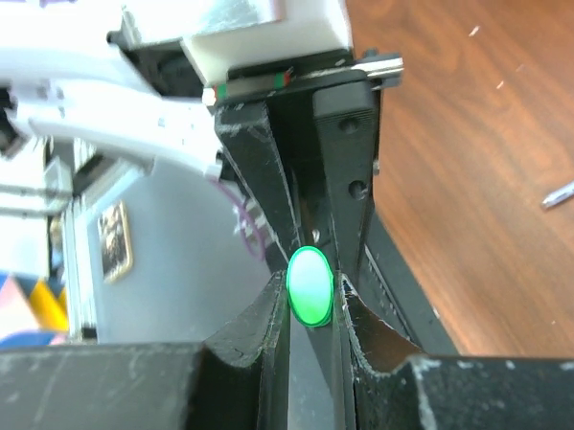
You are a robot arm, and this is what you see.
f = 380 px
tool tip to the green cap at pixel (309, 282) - 0.022 metres.
